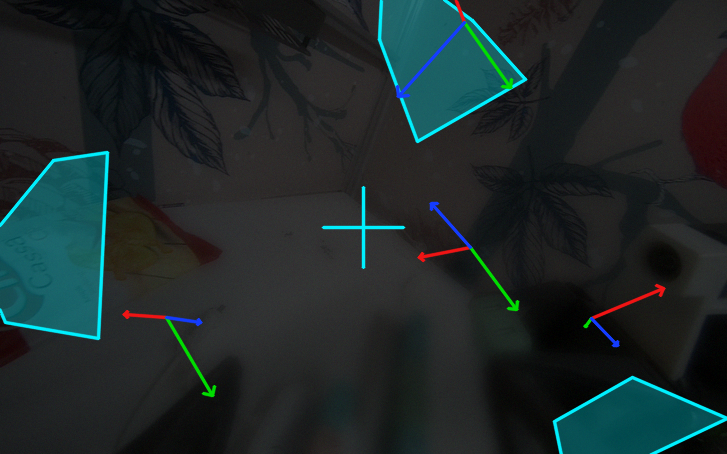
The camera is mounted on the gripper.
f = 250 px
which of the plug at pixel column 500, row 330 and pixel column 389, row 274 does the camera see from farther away Pixel column 389, row 274, by depth.
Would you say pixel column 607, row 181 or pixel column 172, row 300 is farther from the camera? Looks like pixel column 607, row 181.
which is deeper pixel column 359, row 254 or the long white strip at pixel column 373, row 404 That would be pixel column 359, row 254.
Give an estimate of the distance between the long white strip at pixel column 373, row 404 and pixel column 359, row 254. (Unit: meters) They're about 0.34 metres apart.
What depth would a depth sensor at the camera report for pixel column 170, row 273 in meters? I'd estimate 0.36 metres.
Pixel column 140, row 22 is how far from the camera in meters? Its depth is about 0.37 metres.
